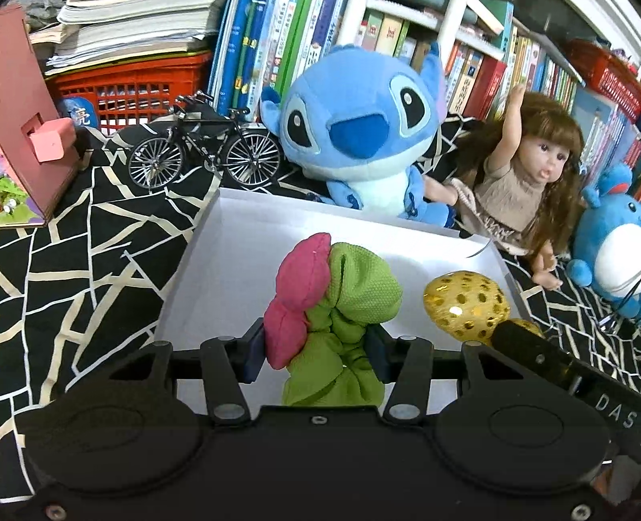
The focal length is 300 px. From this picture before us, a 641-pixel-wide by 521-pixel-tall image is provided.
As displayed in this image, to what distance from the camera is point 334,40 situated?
28.2cm

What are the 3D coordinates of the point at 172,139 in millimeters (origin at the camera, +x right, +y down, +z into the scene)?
(-151, -118, 267)

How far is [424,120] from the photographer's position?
230 millimetres

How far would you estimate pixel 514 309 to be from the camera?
25.1 cm

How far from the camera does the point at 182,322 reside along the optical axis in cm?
18.5

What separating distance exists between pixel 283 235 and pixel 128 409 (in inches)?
8.92

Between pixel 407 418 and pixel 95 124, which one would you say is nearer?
pixel 407 418

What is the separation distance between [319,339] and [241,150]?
0.253m

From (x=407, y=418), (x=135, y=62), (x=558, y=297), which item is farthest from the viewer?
(x=558, y=297)

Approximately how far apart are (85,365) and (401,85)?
31.7cm

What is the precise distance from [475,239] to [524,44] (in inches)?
13.55

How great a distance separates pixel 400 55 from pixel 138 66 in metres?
0.312

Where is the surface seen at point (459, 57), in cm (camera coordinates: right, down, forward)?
(18.8, -26.2, 30.4)

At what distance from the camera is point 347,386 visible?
0.121 m

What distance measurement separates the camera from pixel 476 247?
0.309 metres

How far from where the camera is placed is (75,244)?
212 millimetres

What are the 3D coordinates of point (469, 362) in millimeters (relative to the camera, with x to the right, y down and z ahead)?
(44, 32, 76)

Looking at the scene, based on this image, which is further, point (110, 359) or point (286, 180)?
point (286, 180)

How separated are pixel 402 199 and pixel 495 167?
15.1 cm

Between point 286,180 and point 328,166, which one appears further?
point 286,180

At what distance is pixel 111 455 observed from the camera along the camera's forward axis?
0.119 ft

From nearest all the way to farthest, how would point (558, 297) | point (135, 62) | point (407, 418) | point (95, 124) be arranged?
1. point (407, 418)
2. point (135, 62)
3. point (95, 124)
4. point (558, 297)

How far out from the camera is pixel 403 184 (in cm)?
28.3
